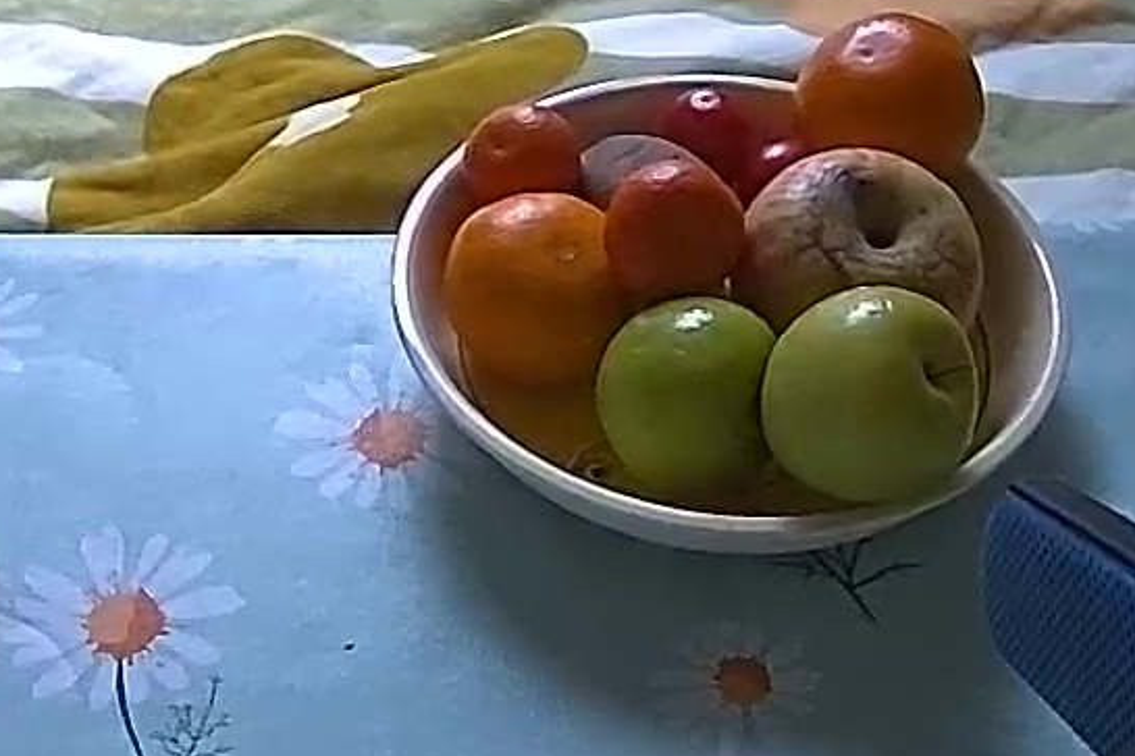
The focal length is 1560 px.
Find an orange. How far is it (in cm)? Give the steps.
Location: (529, 283)
Edges: (511, 197), (546, 395)
Apparent size = √((546 - 511)² + (395 - 197)²) = 201 px
Physical size ≈ 5.7 cm
Distance from the camera = focal length · physical size / apparent size = 1560 · 5.7 / 201 = 44.2 cm
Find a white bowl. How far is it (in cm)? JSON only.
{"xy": [1030, 345], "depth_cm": 43.7}
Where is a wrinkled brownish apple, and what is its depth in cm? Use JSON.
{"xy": [867, 239], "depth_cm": 42.3}
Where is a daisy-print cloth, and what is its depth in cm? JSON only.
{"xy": [175, 700], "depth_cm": 37.2}
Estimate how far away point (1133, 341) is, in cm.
47.4
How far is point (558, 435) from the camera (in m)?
0.435
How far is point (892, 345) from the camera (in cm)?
36.8
